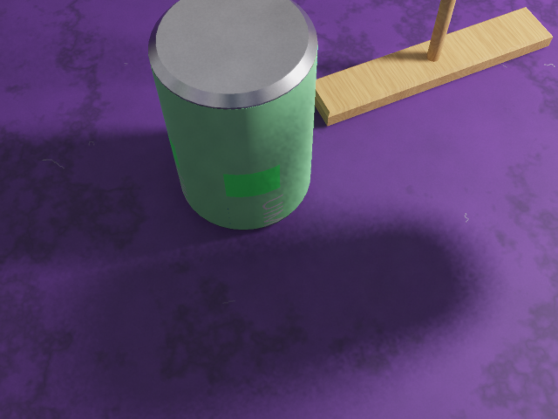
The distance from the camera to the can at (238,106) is 26.6 centimetres.
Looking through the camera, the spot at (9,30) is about 43.9 centimetres away.
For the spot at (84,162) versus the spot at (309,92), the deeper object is the spot at (84,162).
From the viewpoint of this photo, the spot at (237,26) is 28.4 centimetres away.
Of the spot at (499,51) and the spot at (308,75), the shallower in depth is the spot at (308,75).
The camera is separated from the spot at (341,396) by 31.1 centimetres.
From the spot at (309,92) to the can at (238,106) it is 4.0 centimetres.
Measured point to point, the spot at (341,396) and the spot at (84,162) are 19.8 centimetres apart.
